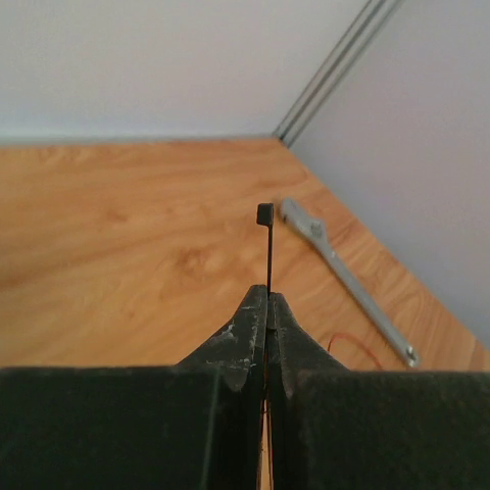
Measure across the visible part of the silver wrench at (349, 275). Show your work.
Physical size ≈ 23.4 cm
Edge pixels: (285, 199), (416, 353)
Apparent size = √((416 - 285)² + (353 - 199)²) = 202 px
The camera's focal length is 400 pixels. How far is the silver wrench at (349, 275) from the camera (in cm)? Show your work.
Depth = focal length × physical size / apparent size = 400 × 23.4 / 202 = 46.3 cm
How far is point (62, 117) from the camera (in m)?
0.354
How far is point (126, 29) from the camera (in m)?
0.331
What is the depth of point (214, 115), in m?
0.533
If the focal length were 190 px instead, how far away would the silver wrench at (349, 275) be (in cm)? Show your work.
Depth = focal length × physical size / apparent size = 190 × 23.4 / 202 = 22.0 cm
